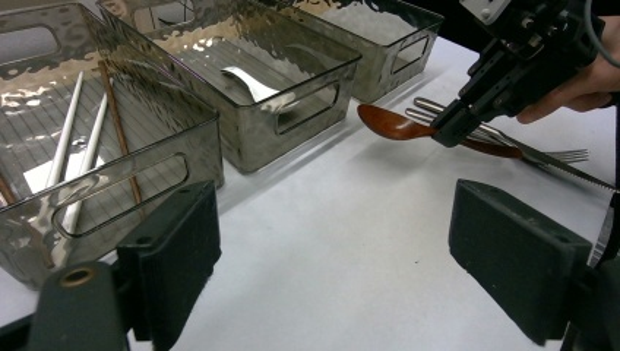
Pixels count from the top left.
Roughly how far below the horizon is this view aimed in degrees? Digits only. 47
